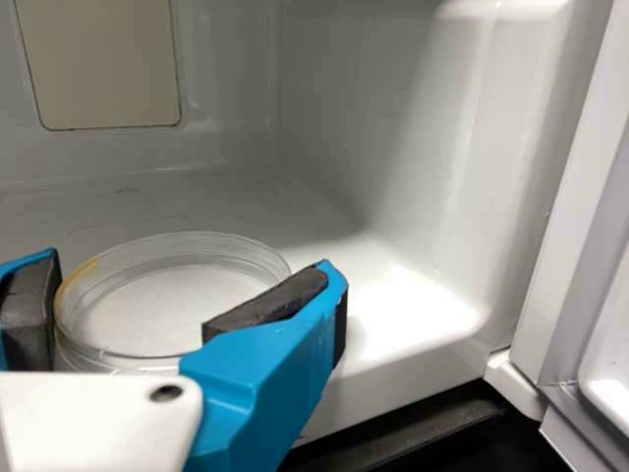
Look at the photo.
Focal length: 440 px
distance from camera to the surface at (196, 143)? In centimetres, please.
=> Around 42.4 centimetres.
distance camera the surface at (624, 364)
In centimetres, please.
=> 16.7 centimetres.
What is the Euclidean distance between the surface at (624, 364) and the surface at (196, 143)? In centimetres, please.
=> My estimate is 36.9 centimetres.
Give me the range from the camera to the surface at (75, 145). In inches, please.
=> 14.6 inches.
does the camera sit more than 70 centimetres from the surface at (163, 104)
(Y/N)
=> N
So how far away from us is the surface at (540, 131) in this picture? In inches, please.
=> The surface at (540, 131) sits about 6.8 inches away.
